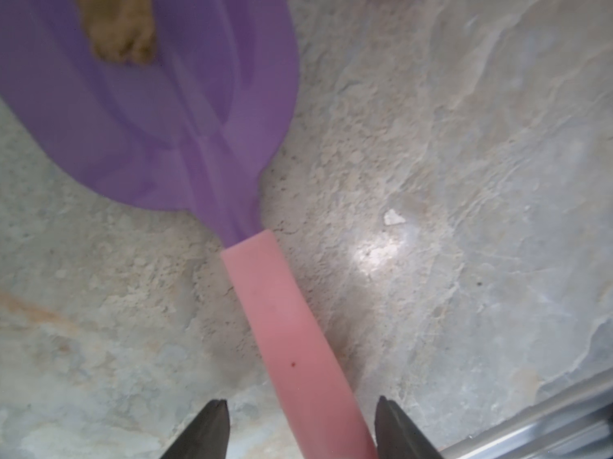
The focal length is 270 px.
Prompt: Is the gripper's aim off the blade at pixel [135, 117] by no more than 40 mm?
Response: No.

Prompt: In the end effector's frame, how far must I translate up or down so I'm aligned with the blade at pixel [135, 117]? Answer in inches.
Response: Up: 3.4 in.

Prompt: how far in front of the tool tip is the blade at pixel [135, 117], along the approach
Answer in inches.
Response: Approx. 1.0 in.

